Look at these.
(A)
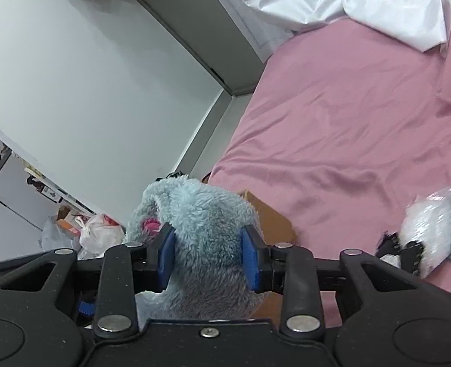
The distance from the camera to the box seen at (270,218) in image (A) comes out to 32cm.
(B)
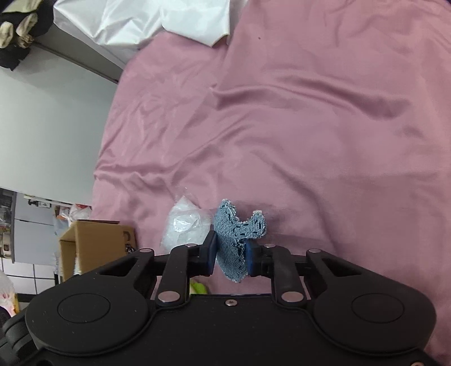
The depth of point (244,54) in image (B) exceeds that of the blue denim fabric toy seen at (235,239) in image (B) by 8cm.
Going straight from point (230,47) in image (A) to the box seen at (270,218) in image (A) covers 130cm.
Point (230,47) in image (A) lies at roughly 143cm from the camera.
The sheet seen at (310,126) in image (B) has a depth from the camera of 16cm.
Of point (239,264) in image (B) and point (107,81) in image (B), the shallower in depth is point (239,264) in image (B).
